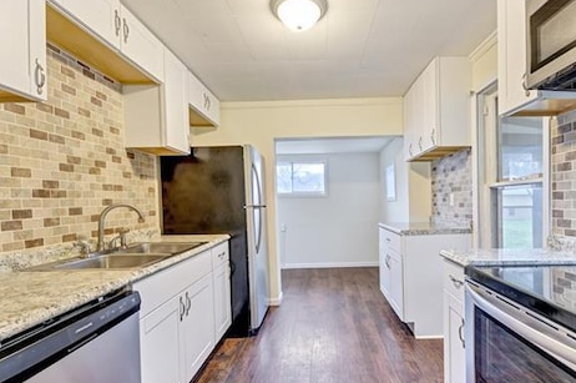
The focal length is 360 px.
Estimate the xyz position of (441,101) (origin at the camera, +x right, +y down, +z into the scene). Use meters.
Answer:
(1.29, -0.74, 2.94)

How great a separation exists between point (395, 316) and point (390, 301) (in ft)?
0.50

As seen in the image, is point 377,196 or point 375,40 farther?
point 377,196

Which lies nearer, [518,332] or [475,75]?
[518,332]

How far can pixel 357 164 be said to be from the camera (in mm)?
6389

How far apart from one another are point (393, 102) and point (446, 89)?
1.05 meters

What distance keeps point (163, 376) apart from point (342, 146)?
4.52 meters

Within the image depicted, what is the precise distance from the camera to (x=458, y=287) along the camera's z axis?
1647mm

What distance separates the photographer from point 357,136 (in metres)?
4.01

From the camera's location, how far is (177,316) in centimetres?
206

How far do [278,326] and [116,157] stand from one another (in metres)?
2.01

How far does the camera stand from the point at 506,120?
103 inches

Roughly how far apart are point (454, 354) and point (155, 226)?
2429mm

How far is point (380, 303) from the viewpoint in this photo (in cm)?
392

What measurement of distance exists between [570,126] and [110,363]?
225cm

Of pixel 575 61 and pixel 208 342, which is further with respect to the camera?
pixel 208 342

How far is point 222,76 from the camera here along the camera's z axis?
3291 millimetres

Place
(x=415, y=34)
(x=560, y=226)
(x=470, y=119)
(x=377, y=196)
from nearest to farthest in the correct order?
(x=560, y=226) → (x=415, y=34) → (x=470, y=119) → (x=377, y=196)

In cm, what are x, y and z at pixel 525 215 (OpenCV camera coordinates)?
(160, 16, 229)

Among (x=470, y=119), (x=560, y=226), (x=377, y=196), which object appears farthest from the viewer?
(x=377, y=196)

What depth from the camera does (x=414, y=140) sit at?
136 inches

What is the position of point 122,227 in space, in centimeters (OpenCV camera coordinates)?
(-114, 26, 263)

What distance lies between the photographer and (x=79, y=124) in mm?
2200
